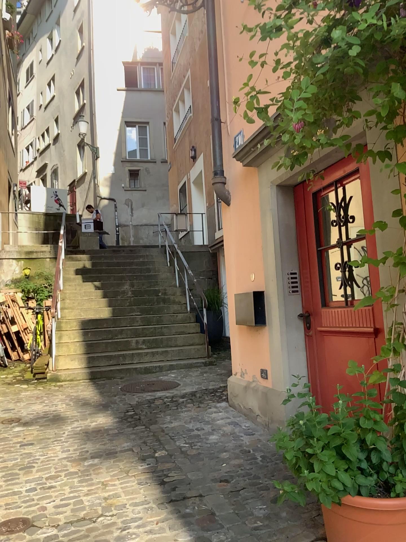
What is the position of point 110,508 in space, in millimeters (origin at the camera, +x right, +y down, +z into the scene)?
(-521, 1322, 2490)

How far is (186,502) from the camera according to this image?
2.49 metres

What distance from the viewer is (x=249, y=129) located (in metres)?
3.69

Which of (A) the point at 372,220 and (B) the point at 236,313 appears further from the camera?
(B) the point at 236,313

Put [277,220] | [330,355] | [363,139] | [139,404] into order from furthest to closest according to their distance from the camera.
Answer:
[139,404] > [277,220] > [330,355] > [363,139]

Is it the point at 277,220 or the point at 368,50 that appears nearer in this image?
the point at 368,50

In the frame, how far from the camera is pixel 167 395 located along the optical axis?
482cm

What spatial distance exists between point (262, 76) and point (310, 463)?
2.56 m

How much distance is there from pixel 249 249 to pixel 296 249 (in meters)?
0.74

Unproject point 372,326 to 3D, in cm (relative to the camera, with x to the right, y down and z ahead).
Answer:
(98, 33, 262)

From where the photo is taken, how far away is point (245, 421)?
3830 mm

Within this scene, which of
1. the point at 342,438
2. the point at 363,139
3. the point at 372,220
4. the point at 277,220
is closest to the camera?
the point at 342,438

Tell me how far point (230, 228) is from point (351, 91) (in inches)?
90.9

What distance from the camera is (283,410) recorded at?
322cm

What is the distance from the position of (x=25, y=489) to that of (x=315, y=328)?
7.28 ft

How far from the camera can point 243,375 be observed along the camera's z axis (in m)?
4.14

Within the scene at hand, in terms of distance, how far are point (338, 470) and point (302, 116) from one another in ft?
4.64

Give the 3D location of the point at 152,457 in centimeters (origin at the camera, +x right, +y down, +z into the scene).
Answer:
(-36, 132, 316)

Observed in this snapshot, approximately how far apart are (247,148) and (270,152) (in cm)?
18

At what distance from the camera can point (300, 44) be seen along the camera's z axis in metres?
1.85

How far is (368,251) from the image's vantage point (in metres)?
2.55

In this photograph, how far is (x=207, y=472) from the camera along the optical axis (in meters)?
2.85
